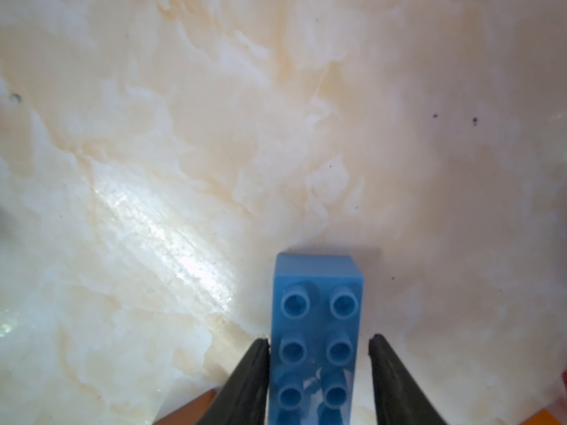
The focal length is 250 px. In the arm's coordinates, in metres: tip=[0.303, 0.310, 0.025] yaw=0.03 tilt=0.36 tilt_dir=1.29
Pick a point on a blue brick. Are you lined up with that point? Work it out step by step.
Blue brick: at (319, 283)
Where the gripper would land: (321, 354)
Offset right in the picture ≈ -0.002 m
Offset up in the picture ≈ 0.030 m
Picture right, in the arm's axes = (cos(yaw), sin(yaw)) = (cos(0.03), sin(0.03)) = (1.000, 0.030)
Picture up, in the arm's axes = (-sin(yaw), cos(yaw)) = (-0.030, 1.000)
Move = offset right * picture right + offset up * picture up = -0.002 * (1.000, 0.030) + 0.030 * (-0.030, 1.000) = (-0.003, 0.030) m
New position = tip + move = (0.303, 0.310) + (-0.003, 0.030) = (0.300, 0.340) m
Distance to move = sqrt((-0.003)^2 + 0.030^2) = 0.030 m
Lined up (within 0.02 m)? 0.030 >= 0.02, so no
